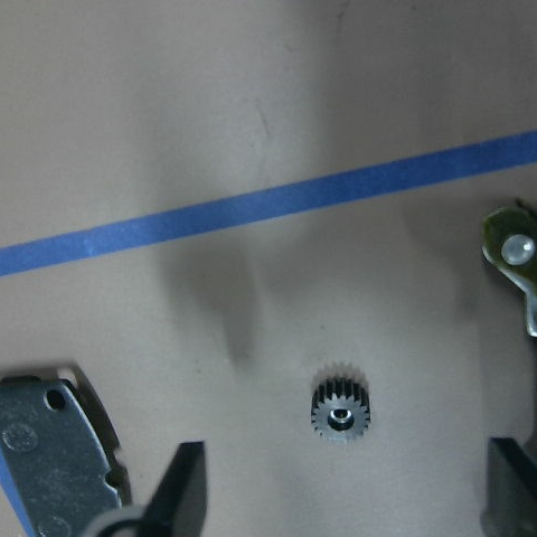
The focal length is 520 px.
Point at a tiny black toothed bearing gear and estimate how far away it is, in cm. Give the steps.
Pixel: (339, 407)
Edges: (340, 377), (340, 442)
Size in the image = 442 - 377 = 65 px
True size ≈ 2.3 cm
Distance from the camera = focal length * true size / size in the image = 520 * 2.3 / 65 = 18.4 cm
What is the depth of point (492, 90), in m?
0.157
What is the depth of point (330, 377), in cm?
19.3
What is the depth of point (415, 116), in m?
0.161
